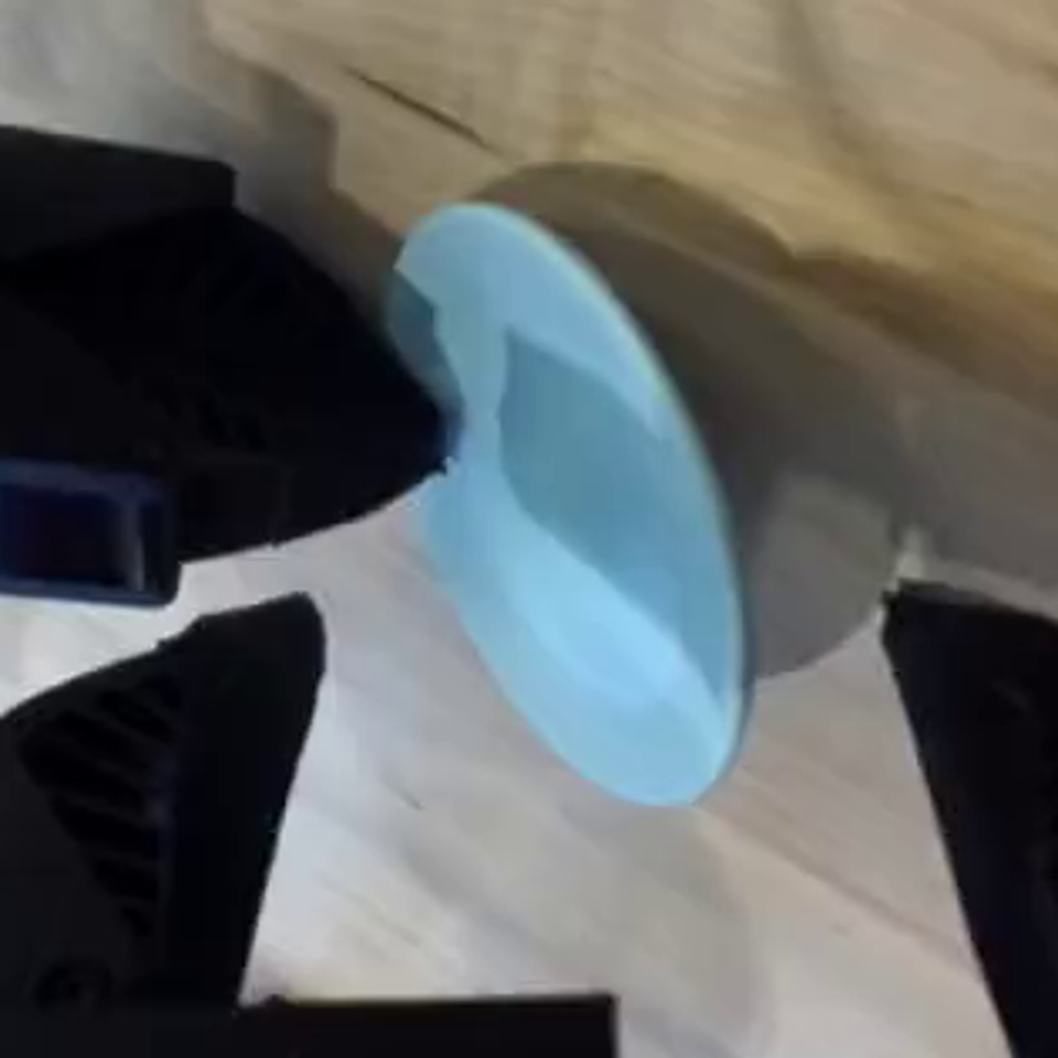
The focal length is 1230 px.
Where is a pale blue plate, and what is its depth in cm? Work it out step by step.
Pixel: (576, 518)
Endpoints: (450, 210), (687, 802)
Apparent span = sqrt((687 - 450)**2 + (802 - 210)**2) = 638 px
Actual span ~ 11.1 cm
Depth = focal length * actual span / apparent span = 1230 * 11.1 / 638 = 21.4 cm
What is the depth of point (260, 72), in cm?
23.7
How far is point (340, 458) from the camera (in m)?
0.228
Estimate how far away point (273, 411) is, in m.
0.225
